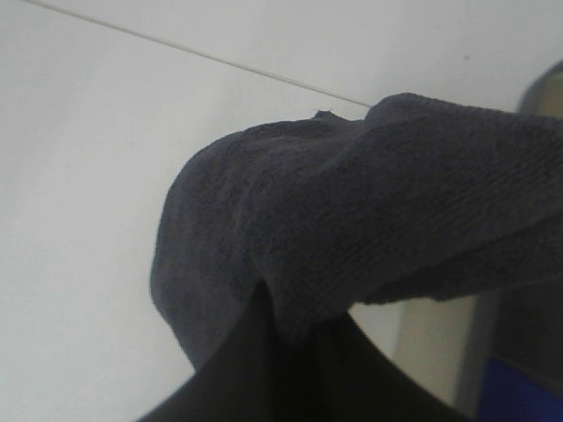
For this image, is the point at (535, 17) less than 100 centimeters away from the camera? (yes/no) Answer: yes
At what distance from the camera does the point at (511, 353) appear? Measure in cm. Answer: 40.7 centimeters
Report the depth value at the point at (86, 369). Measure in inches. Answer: 16.0 inches
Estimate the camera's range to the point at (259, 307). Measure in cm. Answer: 10.1 centimeters
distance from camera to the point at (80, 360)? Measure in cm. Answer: 40.8 centimeters
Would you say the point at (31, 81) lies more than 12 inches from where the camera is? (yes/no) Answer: yes
